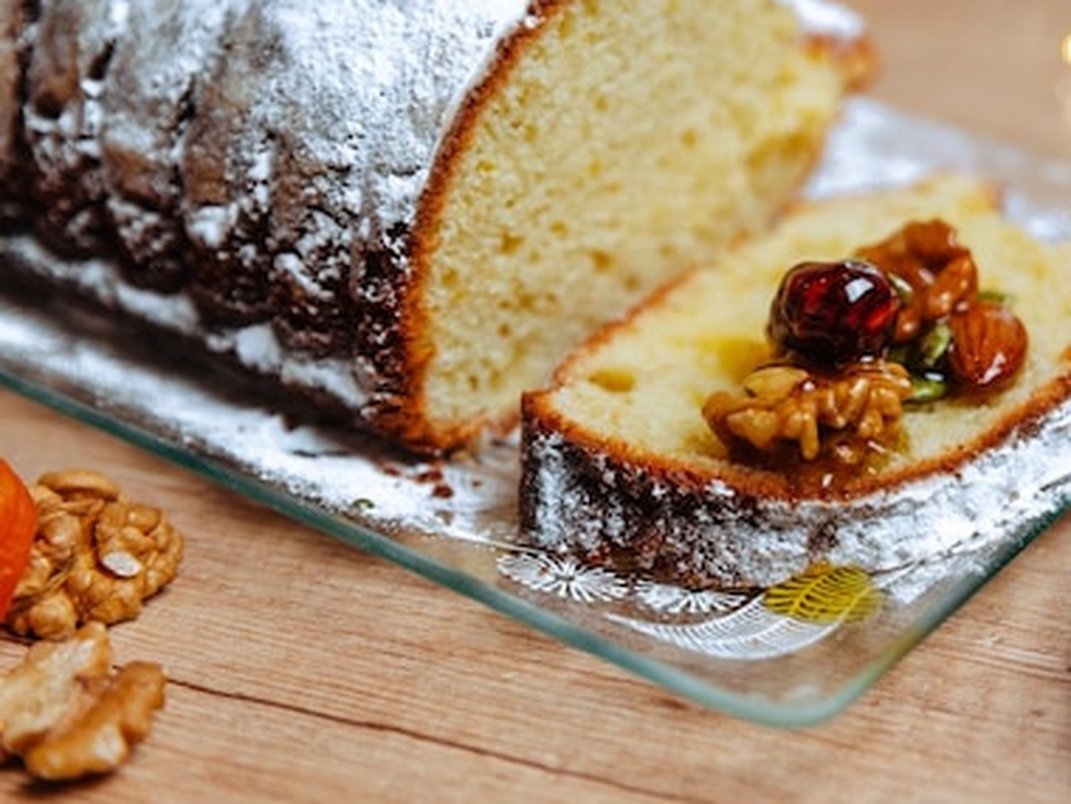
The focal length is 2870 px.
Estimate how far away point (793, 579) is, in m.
0.47
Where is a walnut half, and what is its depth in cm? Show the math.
Pixel: (813, 413)
Edge pixels: (706, 421), (906, 402)
Size in the image = √((906 - 706)² + (421 - 402)²) = 201 px
Actual size ≈ 3.3 cm
Depth = focal length × actual size / size in the image = 2870 × 3.3 / 201 = 47.1 cm
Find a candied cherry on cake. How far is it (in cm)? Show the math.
Pixel: (832, 311)
Edge pixels: (770, 317), (900, 308)
Size in the image = √((900 - 770)² + (317 - 308)²) = 130 px
Actual size ≈ 2.2 cm
Depth = focal length × actual size / size in the image = 2870 × 2.2 / 130 = 48.6 cm
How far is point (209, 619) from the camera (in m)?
0.47
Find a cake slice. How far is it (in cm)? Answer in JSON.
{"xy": [804, 509], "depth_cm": 46.7}
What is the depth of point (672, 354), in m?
0.51
